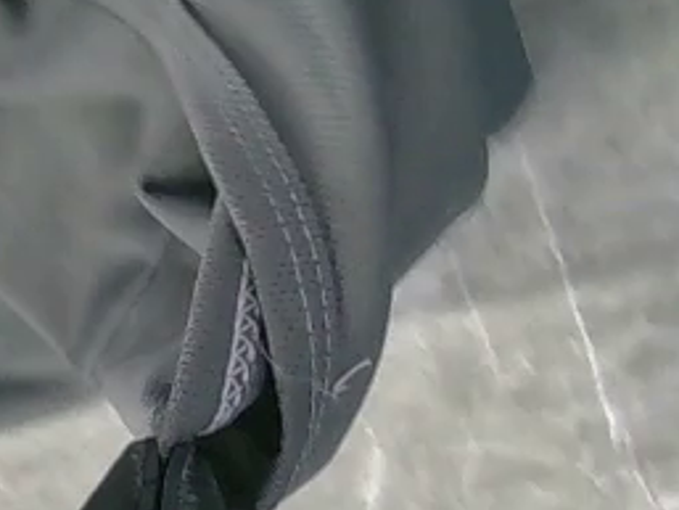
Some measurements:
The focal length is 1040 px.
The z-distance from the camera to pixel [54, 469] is 12 inches.
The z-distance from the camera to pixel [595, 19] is 9 inches.
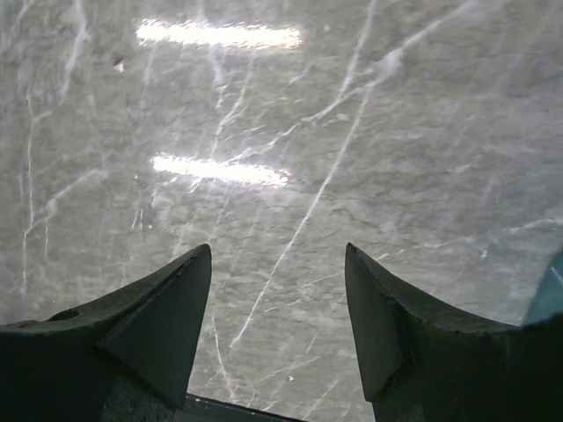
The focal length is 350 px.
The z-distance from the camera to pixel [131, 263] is 16 inches.
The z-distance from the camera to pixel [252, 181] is 13 inches.
